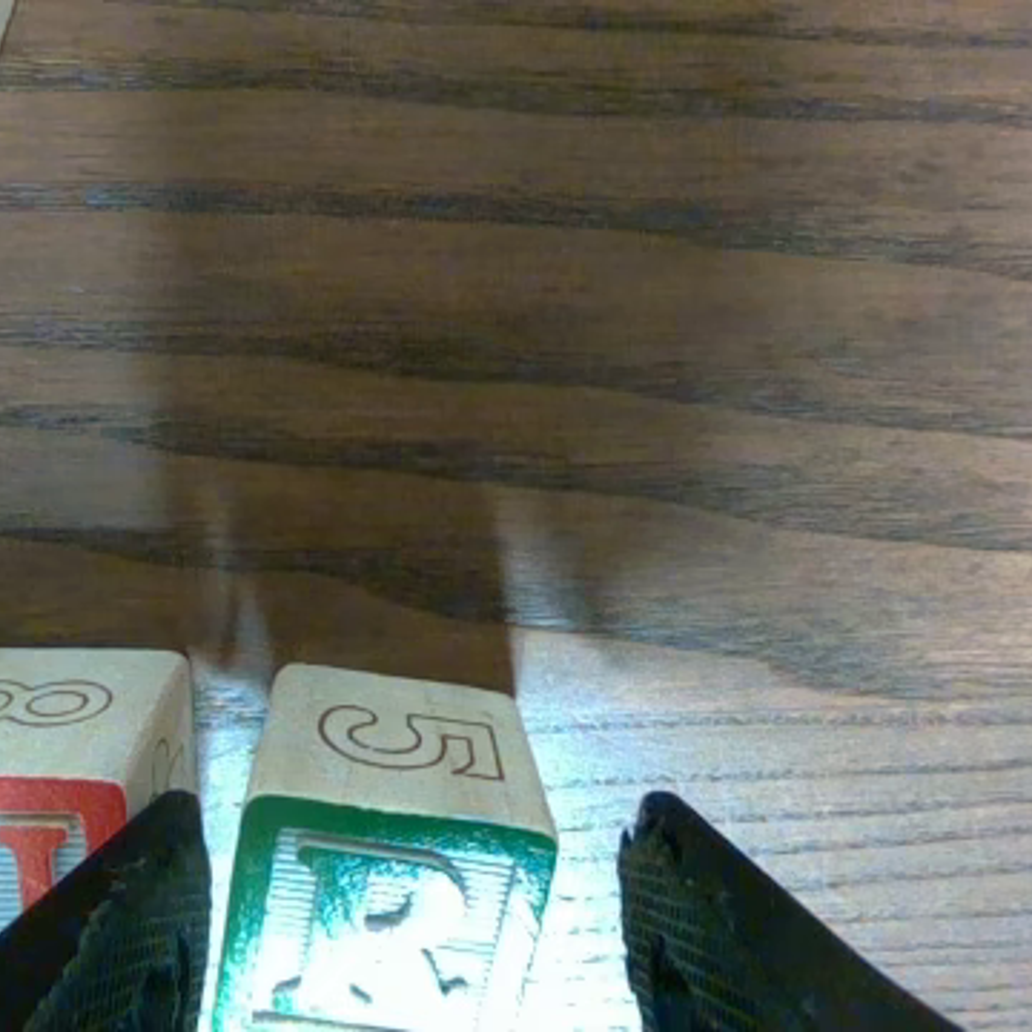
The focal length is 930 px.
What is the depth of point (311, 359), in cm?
10.5
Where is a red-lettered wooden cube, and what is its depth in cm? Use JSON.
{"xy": [4, 769], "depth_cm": 8.6}
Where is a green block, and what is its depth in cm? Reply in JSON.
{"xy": [385, 901], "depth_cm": 8.8}
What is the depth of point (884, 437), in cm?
10.9
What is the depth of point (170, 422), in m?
0.107
